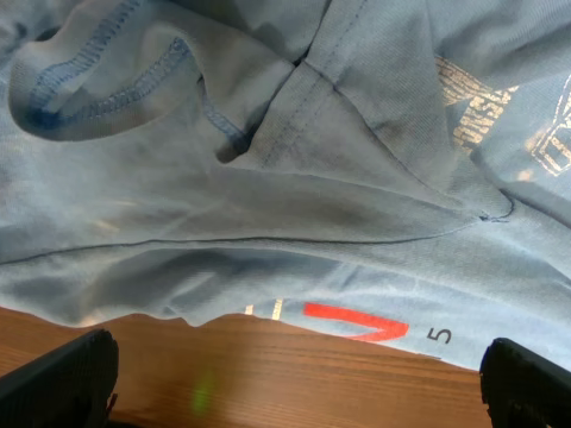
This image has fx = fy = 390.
what depth is the grey garment near <188, 178> at
(in cm) Number only.
=> 16.7
what correction lines the end effector up with the grey garment near <188, 178>? horizontal and vertical
(in cm) Number only. Use signs: + is right and up.
=> -4.9, +1.3
